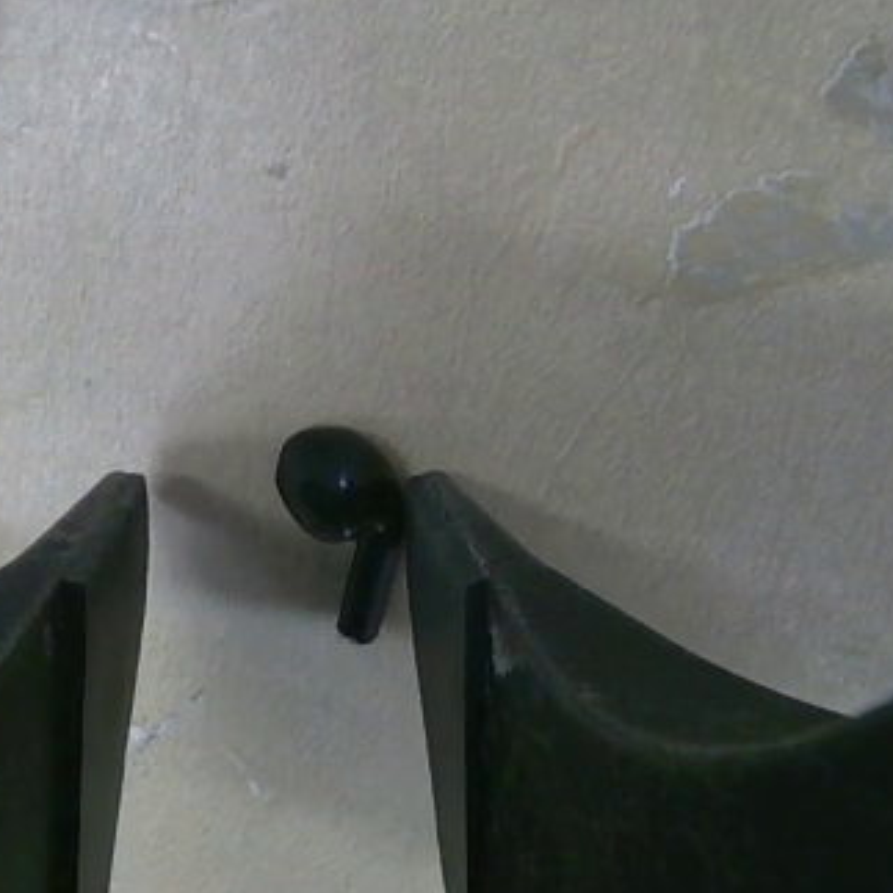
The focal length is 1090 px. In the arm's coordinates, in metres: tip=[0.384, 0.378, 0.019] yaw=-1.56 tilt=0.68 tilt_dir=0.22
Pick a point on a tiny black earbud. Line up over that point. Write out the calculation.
Tiny black earbud: pixel (338, 485)
Where the gripper would land: (280, 493)
Error right in the picture ≈ 0.008 m
Error up in the picture ≈ 0.002 m
Picture right, in the arm's axes = (cos(yaw), sin(yaw)) = (cos(-1.56), sin(-1.56)) = (0.011, -1.000)
Picture up, in the arm's axes = (-sin(yaw), cos(yaw)) = (1.000, 0.011)
Move = error right × picture right + error up × picture up = 0.008 × (0.011, -1.000) + 0.002 × (1.000, 0.011) = (0.002, -0.008) m
Goal = tip + move = (0.384, 0.378) + (0.002, -0.008) = (0.386, 0.370) m
Distance to move = √(0.002² + (-0.008)²) = 0.008 m
Lined up before the move (within 0.02 m)? 0.008 < 0.02, so yes
